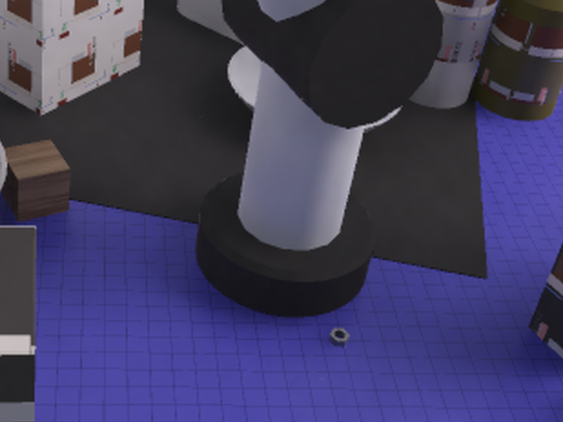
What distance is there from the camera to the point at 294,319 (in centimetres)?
59.8

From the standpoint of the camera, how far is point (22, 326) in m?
0.395

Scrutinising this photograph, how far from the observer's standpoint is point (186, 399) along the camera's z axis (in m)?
0.540

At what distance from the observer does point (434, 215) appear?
2.278 feet

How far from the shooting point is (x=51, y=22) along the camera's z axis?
679mm

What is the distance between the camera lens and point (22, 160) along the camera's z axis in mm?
620
